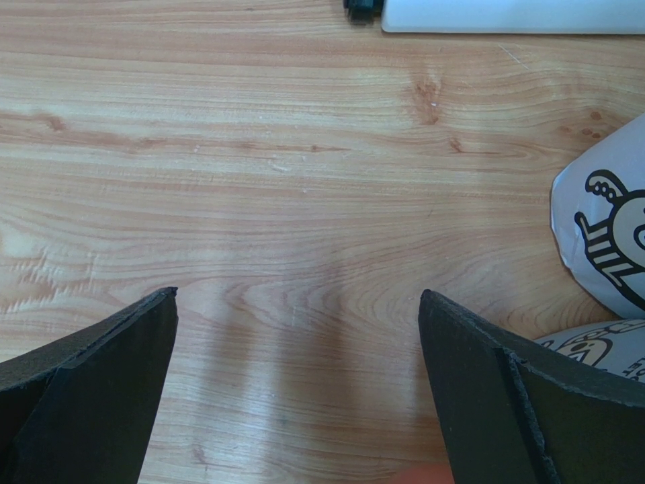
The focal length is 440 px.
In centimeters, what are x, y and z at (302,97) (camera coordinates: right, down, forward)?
(-1.2, -8.1, 24.5)

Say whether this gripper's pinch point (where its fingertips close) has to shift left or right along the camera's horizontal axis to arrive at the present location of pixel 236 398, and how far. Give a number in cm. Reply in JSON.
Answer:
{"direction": "left", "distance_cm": 3.5}

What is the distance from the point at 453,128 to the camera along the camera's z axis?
0.797 feet

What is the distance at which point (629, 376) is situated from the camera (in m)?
0.136

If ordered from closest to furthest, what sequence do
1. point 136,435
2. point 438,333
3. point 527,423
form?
point 527,423, point 136,435, point 438,333

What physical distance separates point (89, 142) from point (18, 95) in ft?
0.178

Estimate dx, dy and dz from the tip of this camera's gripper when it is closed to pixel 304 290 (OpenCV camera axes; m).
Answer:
(-0.001, 0.005, 0.078)

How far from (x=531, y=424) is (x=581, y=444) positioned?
14 mm

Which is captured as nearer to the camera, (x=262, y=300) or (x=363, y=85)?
(x=262, y=300)

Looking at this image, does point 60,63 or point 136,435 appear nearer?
point 136,435

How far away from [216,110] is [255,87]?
26mm

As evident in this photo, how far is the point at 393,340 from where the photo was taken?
0.223 m

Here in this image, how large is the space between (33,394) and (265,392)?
0.535ft

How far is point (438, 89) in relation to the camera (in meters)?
0.247

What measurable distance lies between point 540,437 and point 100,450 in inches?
3.35

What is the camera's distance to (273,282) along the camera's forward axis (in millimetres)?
227

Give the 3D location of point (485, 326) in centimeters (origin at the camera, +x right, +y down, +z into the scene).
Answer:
(4.1, 2.1, 11.1)

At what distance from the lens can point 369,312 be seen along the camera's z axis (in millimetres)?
225

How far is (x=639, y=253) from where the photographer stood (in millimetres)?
177

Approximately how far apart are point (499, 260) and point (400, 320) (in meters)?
0.061

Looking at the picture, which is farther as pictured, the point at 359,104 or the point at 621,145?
the point at 359,104

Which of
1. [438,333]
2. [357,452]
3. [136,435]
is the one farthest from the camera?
[357,452]

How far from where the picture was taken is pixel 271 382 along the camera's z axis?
21.8 cm

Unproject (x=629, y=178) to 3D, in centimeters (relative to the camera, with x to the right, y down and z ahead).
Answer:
(11.8, -2.4, 17.4)

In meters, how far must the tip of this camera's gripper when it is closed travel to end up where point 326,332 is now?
0.079

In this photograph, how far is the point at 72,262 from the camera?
22.7 cm

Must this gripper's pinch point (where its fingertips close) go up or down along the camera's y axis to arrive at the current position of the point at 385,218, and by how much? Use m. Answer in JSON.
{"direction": "up", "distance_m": 0.033}
